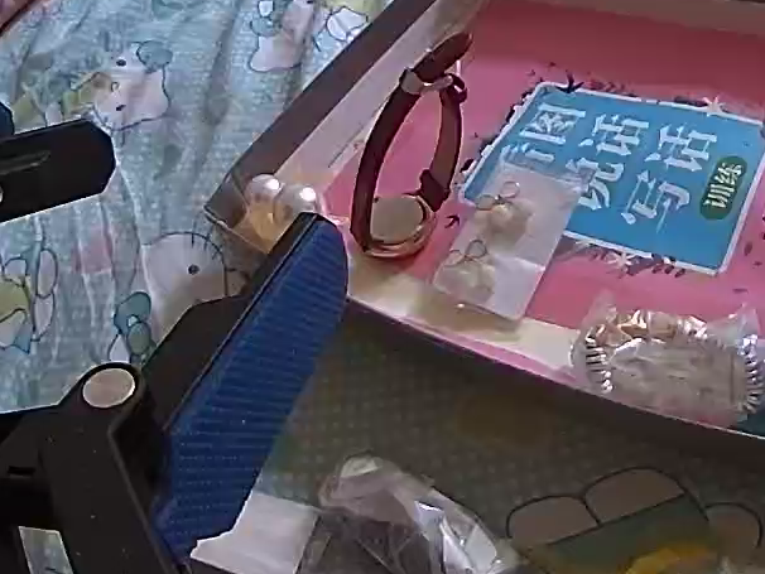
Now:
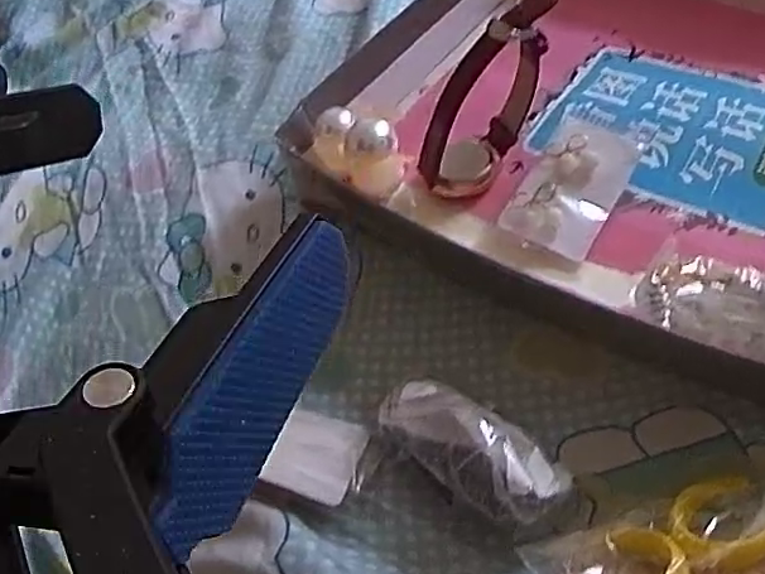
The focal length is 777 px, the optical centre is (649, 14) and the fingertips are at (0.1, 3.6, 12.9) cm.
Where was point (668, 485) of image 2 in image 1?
[621, 555]
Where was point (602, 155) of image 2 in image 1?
[536, 203]
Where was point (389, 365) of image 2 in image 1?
[333, 440]
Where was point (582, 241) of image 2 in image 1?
[520, 297]
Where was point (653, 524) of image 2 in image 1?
out of view
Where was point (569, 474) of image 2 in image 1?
[516, 550]
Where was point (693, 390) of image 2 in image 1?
[645, 451]
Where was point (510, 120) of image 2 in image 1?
[440, 172]
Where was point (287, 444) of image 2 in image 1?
[235, 529]
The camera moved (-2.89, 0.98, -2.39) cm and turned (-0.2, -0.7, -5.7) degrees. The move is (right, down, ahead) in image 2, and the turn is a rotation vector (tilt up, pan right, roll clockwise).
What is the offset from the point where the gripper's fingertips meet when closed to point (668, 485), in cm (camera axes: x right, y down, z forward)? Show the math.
Same point in image 1: (621, 555)
Lens distortion: too large to triangulate
Estimated depth ≈ 22.6 cm
Right of the camera ≈ 0.6 cm
Down from the camera ≈ 15.8 cm
From the fingertips = (right, down, depth) − fingertips = (0.6, 15.8, 22.6) − (0.1, 3.6, 12.9) = (0.5, 12.2, 9.7) cm
Is that point where the fingertips would close? no
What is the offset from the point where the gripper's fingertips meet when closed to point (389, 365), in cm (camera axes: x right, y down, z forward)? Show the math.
Same point in image 1: (333, 440)
Lens distortion: too large to triangulate
Estimated depth ≈ 26.3 cm
Right of the camera ≈ -9.9 cm
Down from the camera ≈ 13.4 cm
From the fingertips = (right, down, depth) − fingertips = (-9.9, 13.4, 26.3) − (0.1, 3.6, 12.9) = (-10.0, 9.8, 13.4) cm
Is that point where the fingertips would close? no
